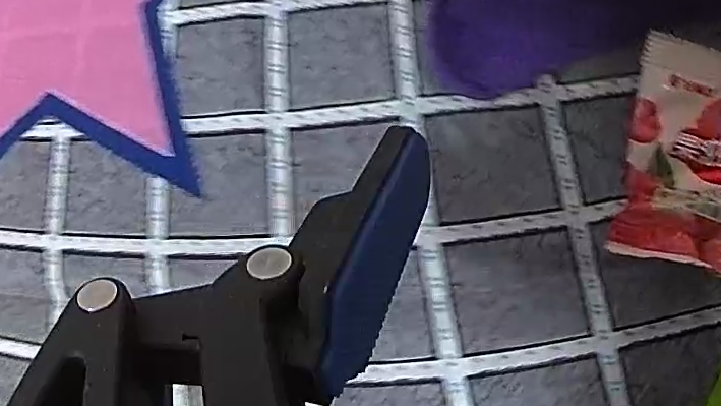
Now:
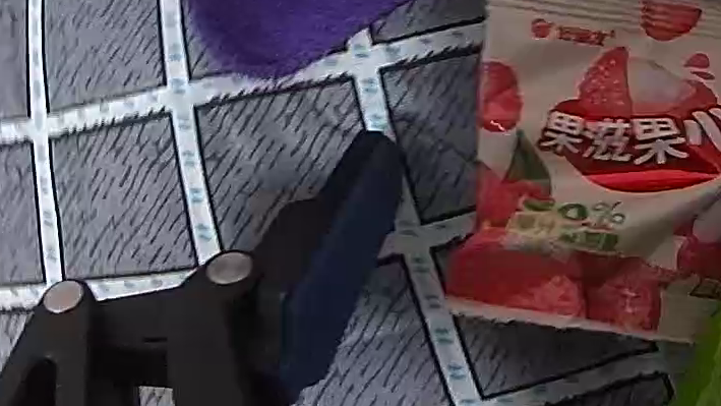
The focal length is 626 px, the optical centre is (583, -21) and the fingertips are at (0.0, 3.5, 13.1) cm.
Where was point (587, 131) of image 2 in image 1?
[701, 146]
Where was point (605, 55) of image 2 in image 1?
[712, 102]
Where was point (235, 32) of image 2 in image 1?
[461, 67]
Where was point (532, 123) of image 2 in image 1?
[666, 138]
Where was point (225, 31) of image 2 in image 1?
[452, 65]
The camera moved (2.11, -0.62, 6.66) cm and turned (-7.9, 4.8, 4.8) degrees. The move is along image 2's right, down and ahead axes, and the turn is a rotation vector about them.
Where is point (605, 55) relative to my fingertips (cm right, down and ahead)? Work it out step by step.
Match in image 1: (712, 102)
Lens distortion: too large to triangulate
Depth by eye ≈ 12.6 cm
Right of the camera = (x − centre x) × depth / focal length = (605 − 583) × 12.6 / 626 = 0.4 cm
Down from the camera = (y − centre y) × depth / focal length = (55 − (-21)) × 12.6 / 626 = 1.5 cm
Offset = (right, down, depth) − fingertips = (0.4, 1.5, 12.6) − (0.0, 3.5, 13.1) = (0.4, -2.0, -0.5) cm
Between the fingers? no
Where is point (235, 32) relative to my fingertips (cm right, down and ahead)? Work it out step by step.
Match in image 1: (461, 67)
Lens distortion: too large to triangulate
Depth by eye ≈ 11.2 cm
Right of the camera ≈ -7.0 cm
Down from the camera ≈ 1.1 cm
Offset = (right, down, depth) − fingertips = (-7.0, 1.1, 11.2) − (0.0, 3.5, 13.1) = (-7.0, -2.4, -1.9) cm
Between the fingers? no
